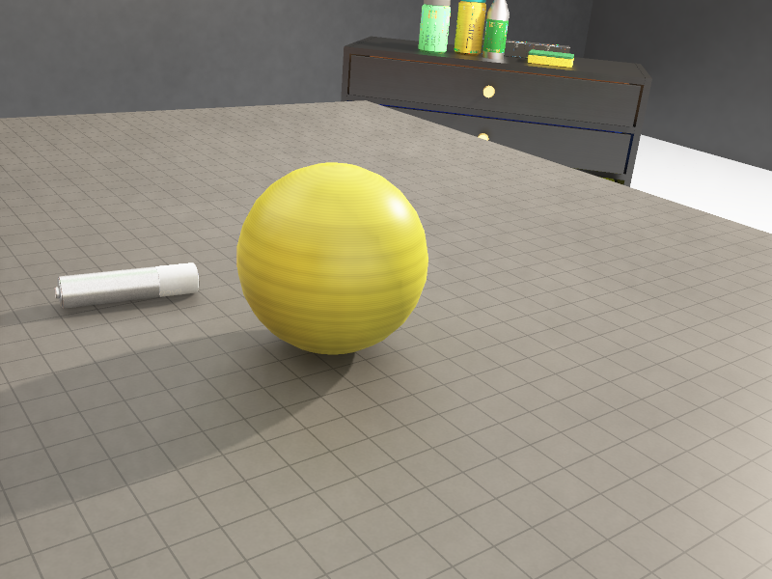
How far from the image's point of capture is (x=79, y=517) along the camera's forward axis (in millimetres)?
167

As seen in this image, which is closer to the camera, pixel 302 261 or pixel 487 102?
pixel 302 261

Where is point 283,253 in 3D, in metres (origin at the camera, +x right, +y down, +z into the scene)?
(-0.027, -0.010, 0.212)

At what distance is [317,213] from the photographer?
0.212m

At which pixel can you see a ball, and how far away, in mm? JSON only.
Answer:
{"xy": [332, 259], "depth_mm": 209}

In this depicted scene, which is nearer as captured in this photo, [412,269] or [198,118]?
[412,269]

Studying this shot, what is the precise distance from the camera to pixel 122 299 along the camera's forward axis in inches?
10.30

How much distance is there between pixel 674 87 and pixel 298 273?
4198 millimetres

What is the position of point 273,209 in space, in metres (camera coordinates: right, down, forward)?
(-0.031, -0.022, 0.217)

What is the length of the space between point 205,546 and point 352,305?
76 mm

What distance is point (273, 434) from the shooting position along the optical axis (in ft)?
0.659

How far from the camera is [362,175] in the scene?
224 millimetres

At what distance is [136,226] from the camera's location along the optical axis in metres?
0.333

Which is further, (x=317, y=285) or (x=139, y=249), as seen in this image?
(x=139, y=249)

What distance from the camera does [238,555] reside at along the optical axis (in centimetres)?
16.1

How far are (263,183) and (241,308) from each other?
0.497 feet

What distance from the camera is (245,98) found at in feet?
11.301

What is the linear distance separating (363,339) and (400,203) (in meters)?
0.040
